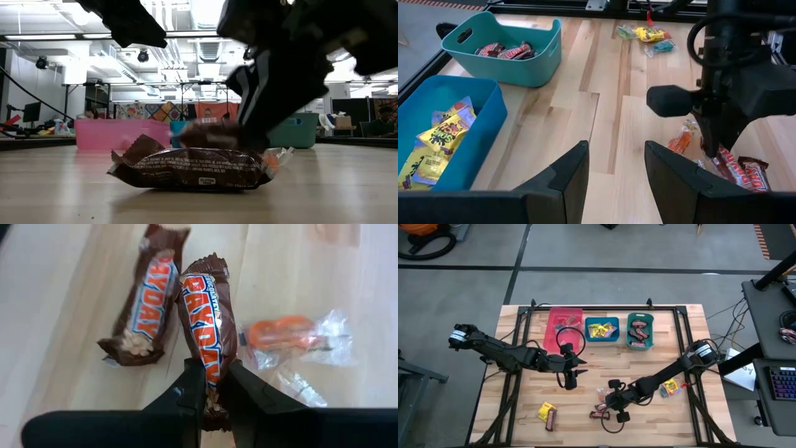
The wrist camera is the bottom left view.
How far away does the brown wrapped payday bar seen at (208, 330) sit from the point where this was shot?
Approx. 9.5 cm.
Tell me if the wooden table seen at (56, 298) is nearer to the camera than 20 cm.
Yes.
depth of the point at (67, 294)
Approx. 14.6 cm.
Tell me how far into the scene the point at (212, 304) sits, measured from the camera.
Approx. 9.9 cm.
